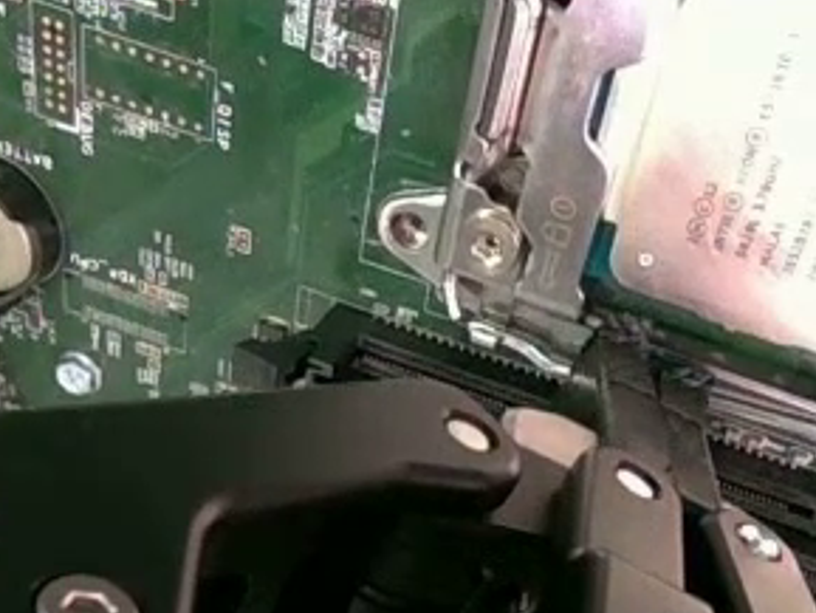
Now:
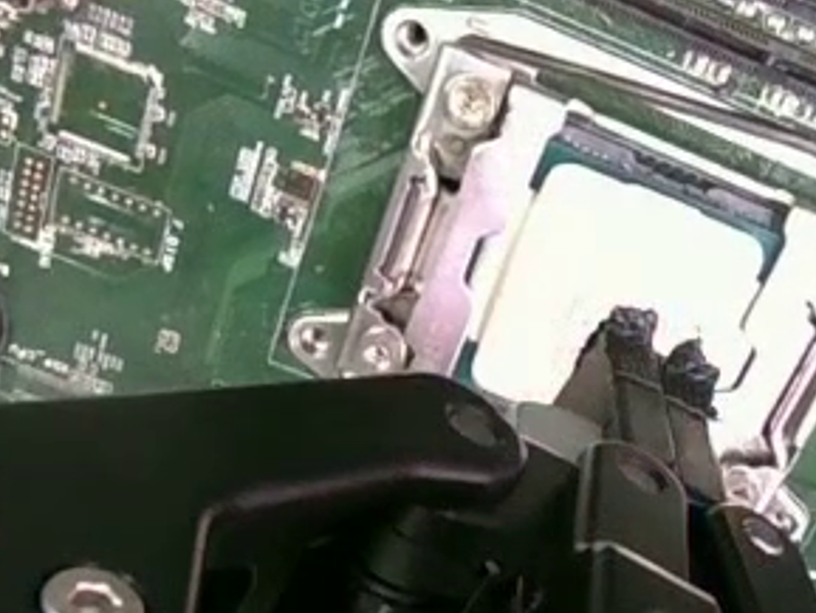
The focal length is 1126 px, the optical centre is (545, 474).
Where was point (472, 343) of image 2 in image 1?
[609, 224]
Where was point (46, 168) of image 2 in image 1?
[67, 27]
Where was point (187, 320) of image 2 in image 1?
[258, 212]
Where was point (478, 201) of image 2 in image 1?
[599, 18]
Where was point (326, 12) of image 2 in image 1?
out of view
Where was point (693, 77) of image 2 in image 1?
out of view
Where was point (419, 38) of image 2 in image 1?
out of view
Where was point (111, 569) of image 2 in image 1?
on the gripper
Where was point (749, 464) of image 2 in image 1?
out of view
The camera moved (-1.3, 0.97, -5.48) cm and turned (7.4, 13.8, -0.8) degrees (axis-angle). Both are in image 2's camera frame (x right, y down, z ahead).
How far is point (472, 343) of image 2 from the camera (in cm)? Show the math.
Match in image 1: (609, 224)
Lens distortion: small
Corrected for the turn = (609, 224) rotated by (-7.4, -13.8, 0.8) degrees = (339, 370)
Disparity in x = 339 − 472 = -133 px
Pixels from centre = 339 − 545 = -206 px
Depth = (focal length × move right − pixels from centre × move ahead) / disparity = (1126 × (-1.3) − (-206) × (-5.48)) / (-133) = (-1463.8 − 1128.88) / (-133) = -2592.68 / (-133) = 19.5 cm
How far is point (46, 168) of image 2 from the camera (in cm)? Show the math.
Match in image 1: (67, 27)
Lens distortion: small
Corrected for the turn = (67, 27) rotated by (-7.4, -13.8, 0.8) degrees = (-258, 129)
Disparity in x = -258 − 46 = -304 px
Pixels from centre = -258 − 545 = -803 px
Depth = (focal length × move right − pixels from centre × move ahead) / disparity = (1126 × (-1.3) − (-803) × (-5.48)) / (-304) = (-1463.8 − 4400.44) / (-304) = -5864.24 / (-304) = 19.3 cm
